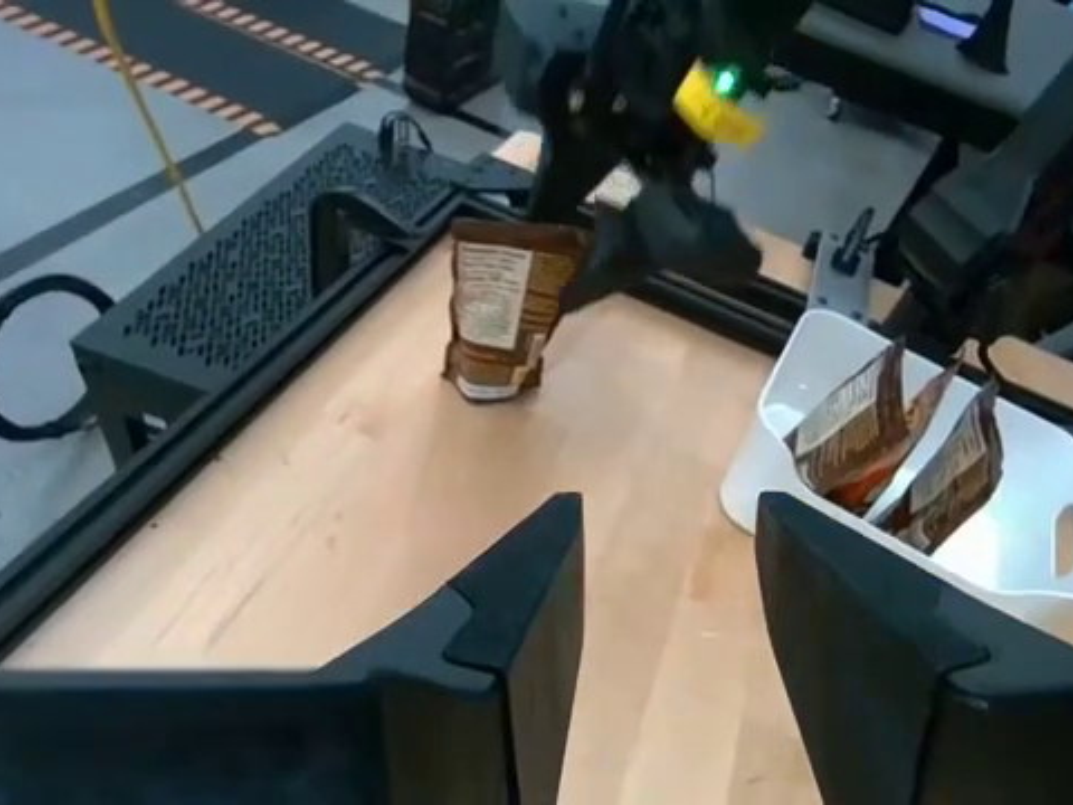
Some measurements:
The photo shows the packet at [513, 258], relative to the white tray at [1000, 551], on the left.
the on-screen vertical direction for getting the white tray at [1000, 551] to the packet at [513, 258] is up
